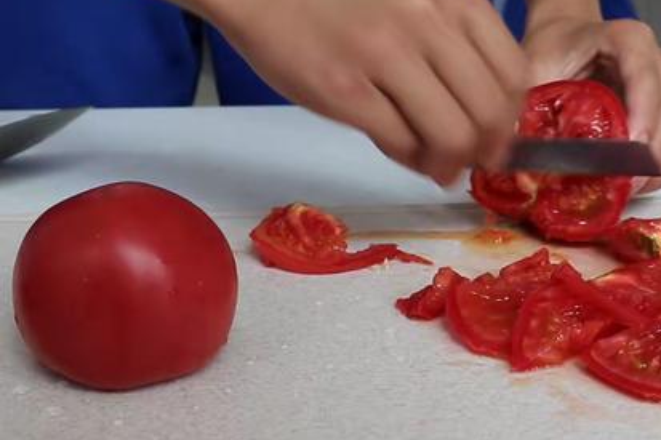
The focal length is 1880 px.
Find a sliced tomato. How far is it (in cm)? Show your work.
Position in the image: (316, 244)
Opposite edges: (252, 231), (431, 263)
Apparent size = sqrt((431 - 252)**2 + (263 - 231)**2) = 182 px
Real size ~ 7.9 cm
Distance = focal length * real size / apparent size = 1880 * 7.9 / 182 = 81.6 cm
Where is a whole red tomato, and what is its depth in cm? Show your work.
Position in the image: (124, 287)
Opposite edges: (13, 293), (236, 280)
Apparent size = sqrt((236 - 13)**2 + (293 - 280)**2) = 223 px
Real size ~ 8.2 cm
Distance = focal length * real size / apparent size = 1880 * 8.2 / 223 = 69.1 cm
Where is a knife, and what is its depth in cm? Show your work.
Position in the image: (583, 157)
Opposite edges: (509, 154), (656, 160)
Apparent size = sqrt((656 - 509)**2 + (160 - 154)**2) = 147 px
Real size ~ 6.3 cm
Distance = focal length * real size / apparent size = 1880 * 6.3 / 147 = 80.6 cm
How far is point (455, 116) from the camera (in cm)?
68.0
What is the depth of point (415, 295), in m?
0.772
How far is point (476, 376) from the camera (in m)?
0.718
